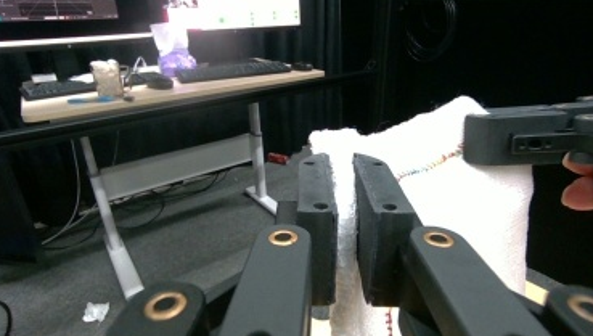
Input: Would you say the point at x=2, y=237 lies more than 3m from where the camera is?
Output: no
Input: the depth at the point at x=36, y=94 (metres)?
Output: 1.09m
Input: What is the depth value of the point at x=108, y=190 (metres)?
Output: 1.49m
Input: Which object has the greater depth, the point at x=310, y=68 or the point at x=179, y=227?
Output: the point at x=179, y=227
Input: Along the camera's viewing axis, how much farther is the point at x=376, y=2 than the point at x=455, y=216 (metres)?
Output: 1.17m
